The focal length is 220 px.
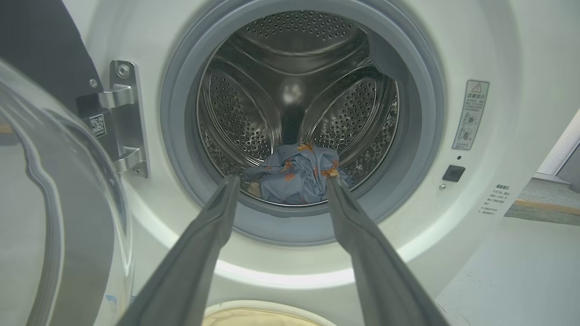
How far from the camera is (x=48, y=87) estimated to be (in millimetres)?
156

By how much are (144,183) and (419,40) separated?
36.9cm

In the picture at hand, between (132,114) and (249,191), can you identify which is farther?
(249,191)

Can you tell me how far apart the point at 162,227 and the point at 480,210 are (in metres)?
0.452

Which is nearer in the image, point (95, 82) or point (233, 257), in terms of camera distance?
point (95, 82)

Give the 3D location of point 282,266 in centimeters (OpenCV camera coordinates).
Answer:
(-1.0, 18.8, 37.9)

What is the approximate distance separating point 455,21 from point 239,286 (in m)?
0.460

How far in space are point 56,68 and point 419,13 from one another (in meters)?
0.308

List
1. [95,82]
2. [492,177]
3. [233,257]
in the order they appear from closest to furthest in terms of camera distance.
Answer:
[95,82] < [492,177] < [233,257]

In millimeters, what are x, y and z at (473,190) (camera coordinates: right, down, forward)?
(244, 45, 286)

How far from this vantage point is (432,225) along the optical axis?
32.5 centimetres

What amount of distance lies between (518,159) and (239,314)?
467 mm

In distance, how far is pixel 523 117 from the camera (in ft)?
0.756

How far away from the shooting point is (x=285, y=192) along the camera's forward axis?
0.428 m

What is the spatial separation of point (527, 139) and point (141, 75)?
43.8 cm

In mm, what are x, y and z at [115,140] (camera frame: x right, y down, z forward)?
(-185, -18, 236)

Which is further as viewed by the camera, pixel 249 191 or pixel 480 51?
pixel 249 191

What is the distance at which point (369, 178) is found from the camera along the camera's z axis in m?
0.359

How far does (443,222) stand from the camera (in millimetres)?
316

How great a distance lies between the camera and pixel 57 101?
0.543ft

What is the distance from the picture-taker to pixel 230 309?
37.6 centimetres

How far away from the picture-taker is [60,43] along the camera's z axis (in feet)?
0.511

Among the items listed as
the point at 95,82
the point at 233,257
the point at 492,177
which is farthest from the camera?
the point at 233,257
